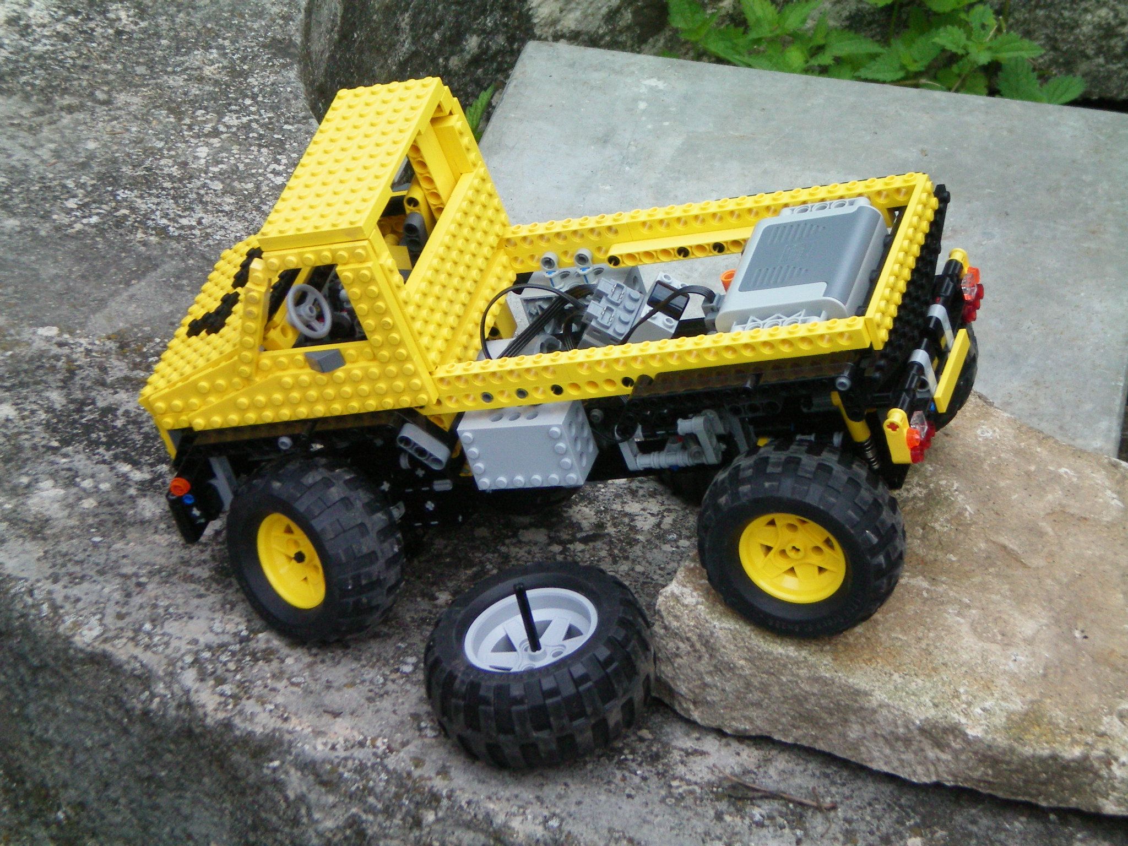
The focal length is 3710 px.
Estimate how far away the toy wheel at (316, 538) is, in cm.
159.4
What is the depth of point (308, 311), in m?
1.54
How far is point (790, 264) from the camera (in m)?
1.49
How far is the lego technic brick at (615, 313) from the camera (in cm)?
155.3
